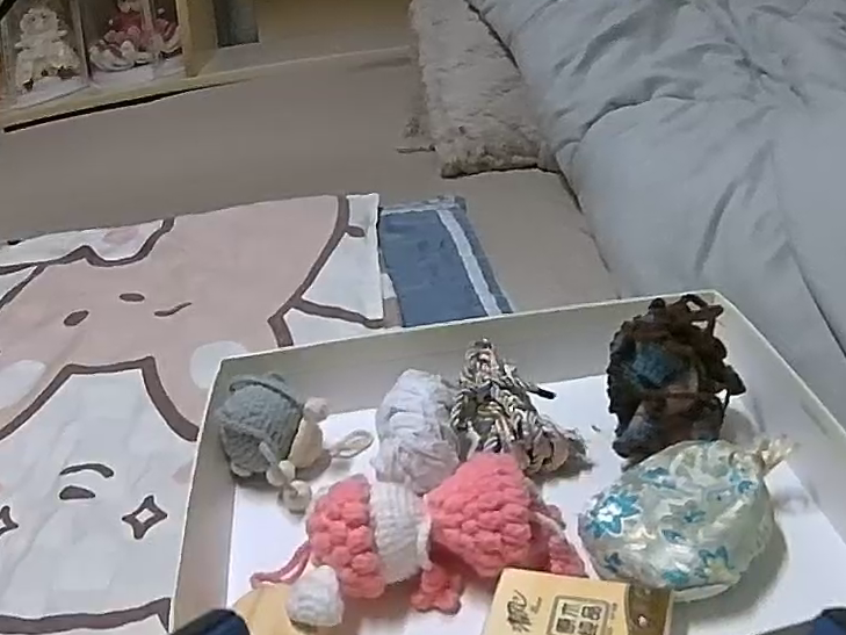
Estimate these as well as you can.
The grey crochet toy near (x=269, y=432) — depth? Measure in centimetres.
44.5 cm
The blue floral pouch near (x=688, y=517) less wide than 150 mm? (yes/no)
Yes
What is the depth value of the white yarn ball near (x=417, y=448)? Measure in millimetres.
432 mm
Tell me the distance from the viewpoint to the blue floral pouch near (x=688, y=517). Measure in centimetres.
38.7 cm
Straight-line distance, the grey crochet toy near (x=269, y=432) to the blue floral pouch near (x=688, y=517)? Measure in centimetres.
22.2 cm
